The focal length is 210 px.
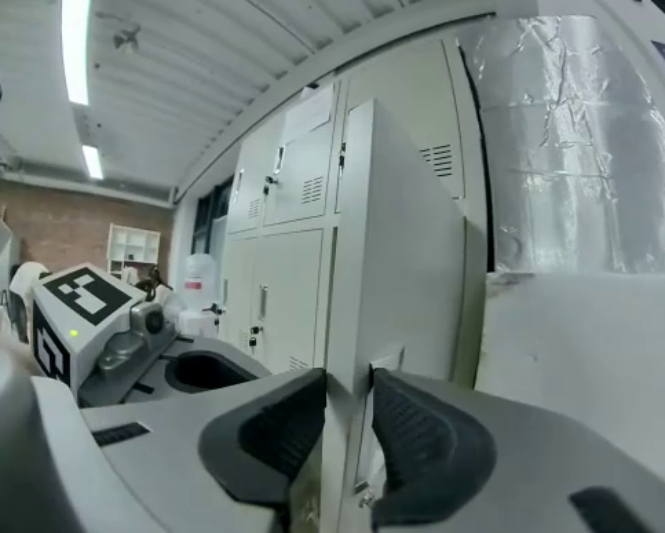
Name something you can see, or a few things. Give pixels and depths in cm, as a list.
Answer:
- open locker door (401,258): 12.5 cm

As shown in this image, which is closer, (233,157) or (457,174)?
(457,174)

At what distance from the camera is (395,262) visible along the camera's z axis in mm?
121

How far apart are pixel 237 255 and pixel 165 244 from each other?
16.538 feet

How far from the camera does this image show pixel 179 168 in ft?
10.51

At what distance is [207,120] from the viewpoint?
206.2cm

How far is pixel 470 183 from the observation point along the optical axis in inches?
10.84

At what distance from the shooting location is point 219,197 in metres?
3.27

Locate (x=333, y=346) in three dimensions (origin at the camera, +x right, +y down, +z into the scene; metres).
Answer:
(0.000, 0.043, 0.108)

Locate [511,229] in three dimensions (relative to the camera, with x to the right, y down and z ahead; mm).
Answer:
(310, -65, 287)

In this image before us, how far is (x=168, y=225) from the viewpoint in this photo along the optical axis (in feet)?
14.03

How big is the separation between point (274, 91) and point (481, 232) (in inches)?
88.03

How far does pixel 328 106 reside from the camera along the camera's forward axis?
51.2 centimetres

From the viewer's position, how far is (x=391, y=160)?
11.7 cm

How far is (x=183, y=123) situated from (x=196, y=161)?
106.5cm

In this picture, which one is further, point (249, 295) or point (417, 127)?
point (249, 295)

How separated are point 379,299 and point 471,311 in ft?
0.77

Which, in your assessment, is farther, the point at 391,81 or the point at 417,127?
the point at 391,81
